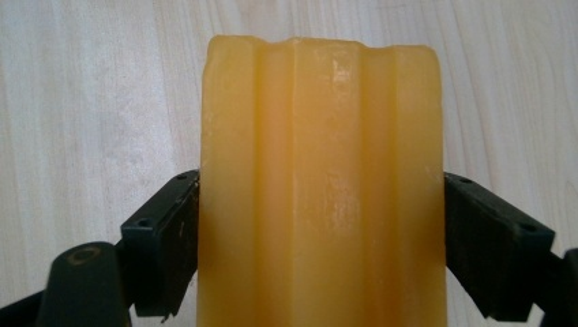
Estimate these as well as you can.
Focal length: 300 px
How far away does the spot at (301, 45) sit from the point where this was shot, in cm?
7.9 centimetres.
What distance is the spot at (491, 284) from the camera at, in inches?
2.7 inches.
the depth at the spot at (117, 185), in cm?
16.2 centimetres.
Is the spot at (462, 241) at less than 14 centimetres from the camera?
Yes.
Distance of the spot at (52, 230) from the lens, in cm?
15.8 centimetres.
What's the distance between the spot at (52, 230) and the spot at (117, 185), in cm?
4.1 centimetres.
